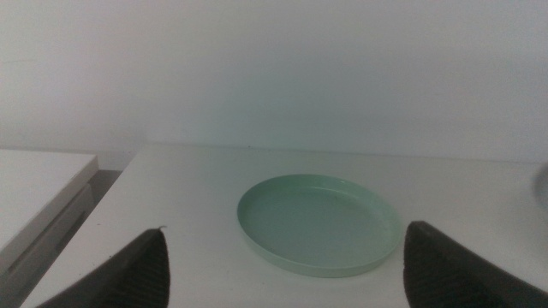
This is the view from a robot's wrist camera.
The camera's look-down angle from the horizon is 25 deg.
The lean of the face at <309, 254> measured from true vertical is 90 deg.
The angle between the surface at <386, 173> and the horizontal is 0 deg.
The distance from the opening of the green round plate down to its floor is 16 mm.
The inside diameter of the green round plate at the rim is 179 mm.
